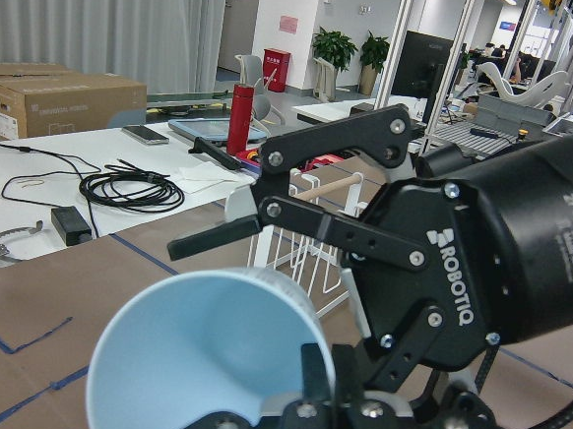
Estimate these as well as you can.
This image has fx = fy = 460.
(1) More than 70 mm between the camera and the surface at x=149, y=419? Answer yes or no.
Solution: yes
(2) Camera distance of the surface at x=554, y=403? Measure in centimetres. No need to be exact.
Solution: 59
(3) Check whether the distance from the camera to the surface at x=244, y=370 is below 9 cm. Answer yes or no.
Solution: no
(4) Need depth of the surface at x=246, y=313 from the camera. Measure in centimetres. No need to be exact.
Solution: 21
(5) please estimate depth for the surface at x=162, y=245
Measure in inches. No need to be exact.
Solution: 30
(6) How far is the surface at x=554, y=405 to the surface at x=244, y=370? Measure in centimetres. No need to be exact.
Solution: 56
